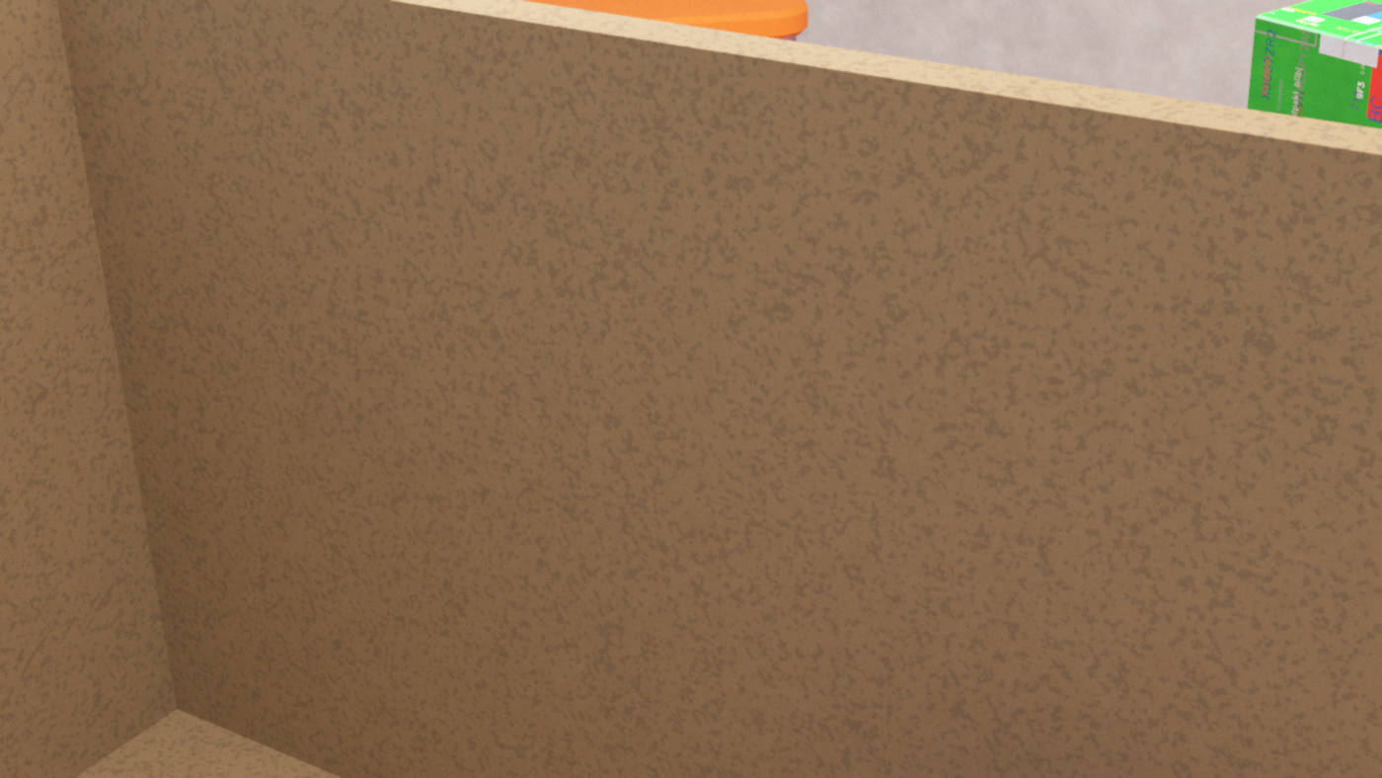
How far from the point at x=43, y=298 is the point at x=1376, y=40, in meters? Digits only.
0.432
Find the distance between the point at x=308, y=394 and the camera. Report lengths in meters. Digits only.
0.490
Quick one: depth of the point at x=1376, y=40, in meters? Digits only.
0.671
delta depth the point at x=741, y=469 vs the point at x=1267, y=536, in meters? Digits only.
0.063
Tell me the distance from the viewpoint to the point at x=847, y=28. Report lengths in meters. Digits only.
3.327
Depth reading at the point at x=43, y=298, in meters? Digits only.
0.502
